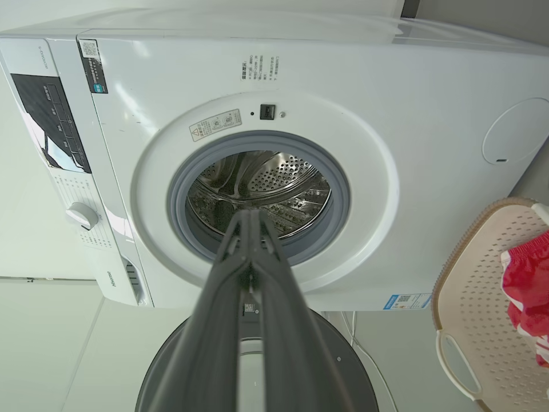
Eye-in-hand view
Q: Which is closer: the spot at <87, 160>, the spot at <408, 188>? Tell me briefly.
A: The spot at <87, 160>, by the look of it.
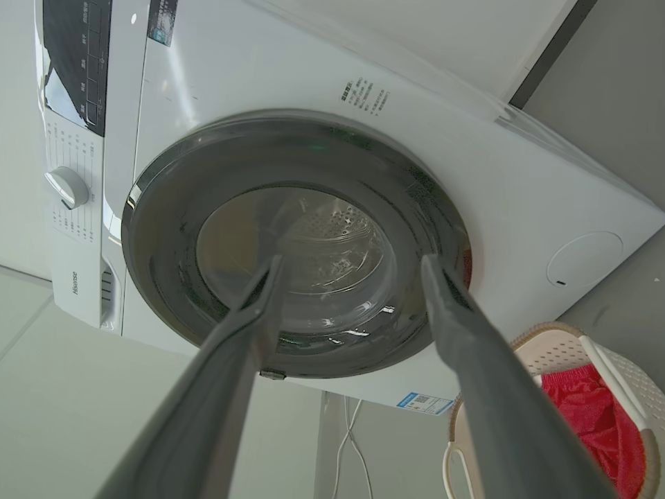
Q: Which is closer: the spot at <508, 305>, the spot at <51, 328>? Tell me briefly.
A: The spot at <508, 305>, by the look of it.
